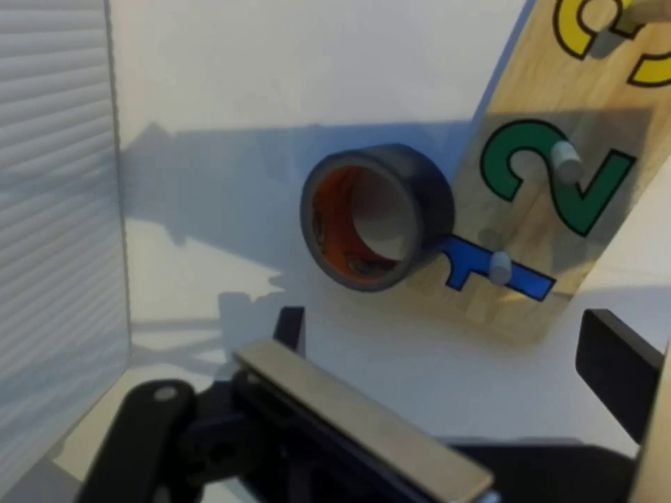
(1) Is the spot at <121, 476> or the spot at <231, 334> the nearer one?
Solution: the spot at <121, 476>
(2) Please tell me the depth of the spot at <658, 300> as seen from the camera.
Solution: 0.174 m
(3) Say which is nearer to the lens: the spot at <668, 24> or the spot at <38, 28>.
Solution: the spot at <668, 24>
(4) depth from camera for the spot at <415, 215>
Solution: 0.156 m
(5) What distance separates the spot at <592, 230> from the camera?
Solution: 0.161 m
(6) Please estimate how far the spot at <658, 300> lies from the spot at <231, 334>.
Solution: 0.172 m
